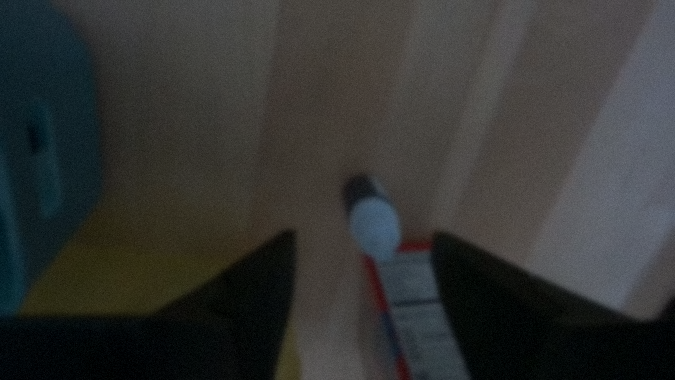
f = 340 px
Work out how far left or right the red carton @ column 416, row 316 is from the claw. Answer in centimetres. right by 1.7
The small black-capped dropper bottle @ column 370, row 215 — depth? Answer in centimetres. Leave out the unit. 12.1
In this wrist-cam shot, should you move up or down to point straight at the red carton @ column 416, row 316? down
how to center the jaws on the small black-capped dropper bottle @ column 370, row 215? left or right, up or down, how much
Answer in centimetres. right by 0.2, up by 0.4
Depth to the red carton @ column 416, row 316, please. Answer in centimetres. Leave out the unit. 11.9
